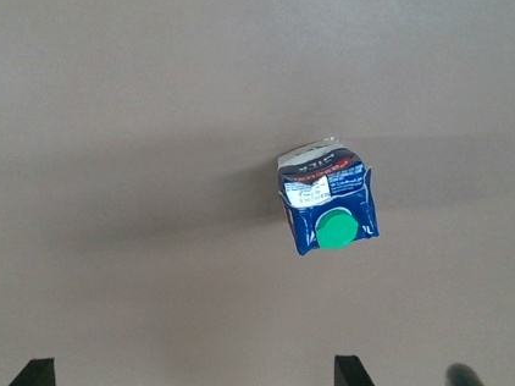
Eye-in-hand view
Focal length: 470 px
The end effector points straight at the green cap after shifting 10 cm to the right and 1 cm up.
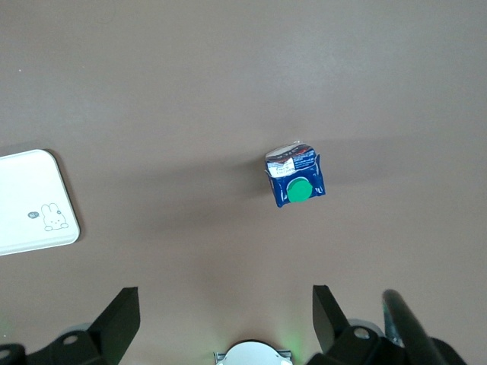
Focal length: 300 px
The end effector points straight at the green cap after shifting 9 cm to the right and 3 cm up.
